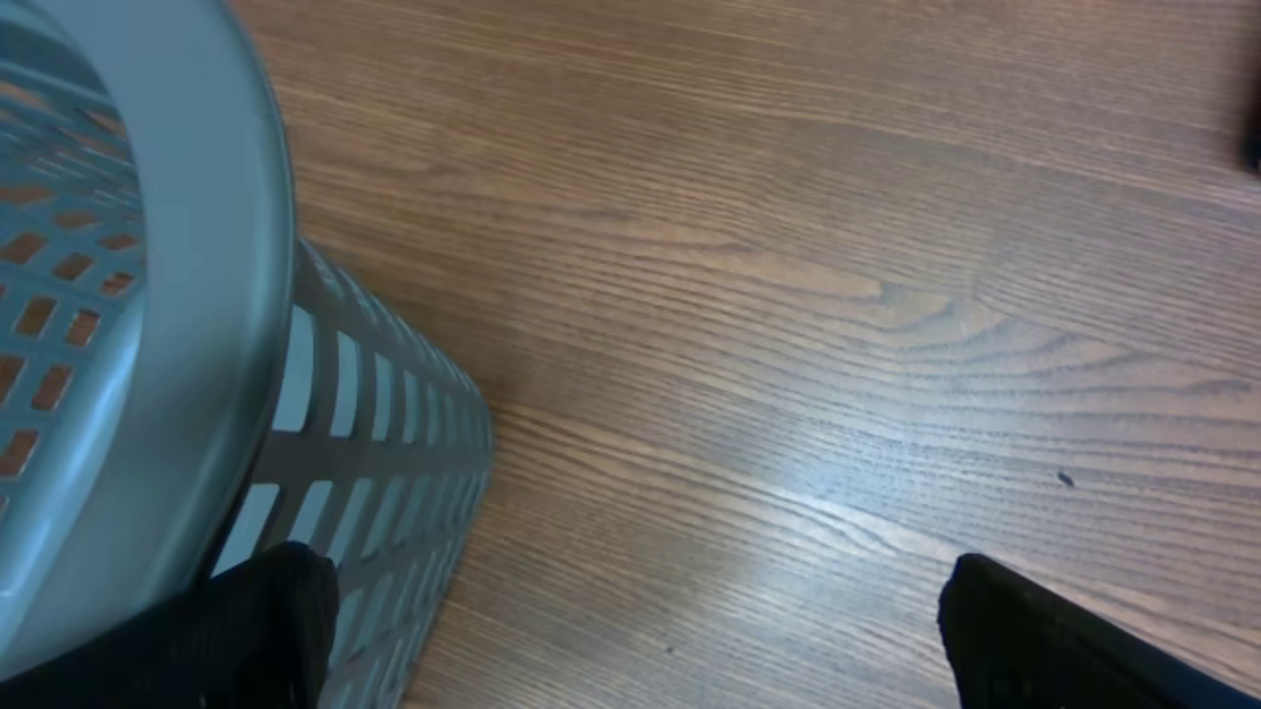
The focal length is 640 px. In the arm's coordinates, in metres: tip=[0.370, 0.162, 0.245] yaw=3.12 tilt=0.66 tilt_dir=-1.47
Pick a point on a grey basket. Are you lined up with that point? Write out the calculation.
Grey basket: at (221, 381)
Going straight down, the gripper lands at: (673, 511)
Gap right in the picture ~ -0.048 m
Gap up in the picture ~ 0.027 m
Picture right, in the arm's axes = (cos(yaw), sin(yaw)) = (cos(3.12), sin(3.12)) = (-1.000, 0.022)
Picture up, in the arm's axes = (-sin(yaw), cos(yaw)) = (-0.022, -1.000)
Move = gap right * picture right + gap up * picture up = -0.048 * (-1.000, 0.022) + 0.027 * (-0.022, -1.000) = (0.047, -0.028) m
Target = tip + move = (0.370, 0.162) + (0.047, -0.028) = (0.417, 0.134) m
Distance to move = sqrt(0.047**2 + (-0.028)**2) = 0.055 m
Lined up (within 0.02 m)? 0.055 >= 0.02, so no
